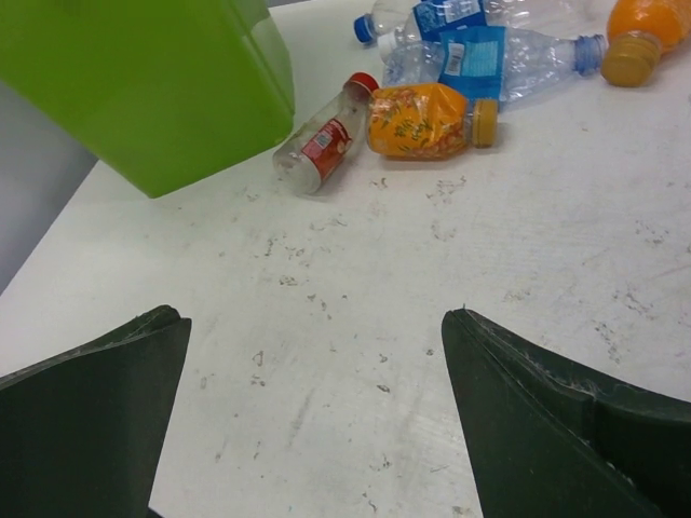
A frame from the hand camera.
Query: How much does the wrist need to advance for the fingertips to be even with the bottle at [308, 157]?
Result: 28.5 centimeters along the approach axis.
Query: The bottle at [308, 157] on the left side of the tool?
Result: Yep
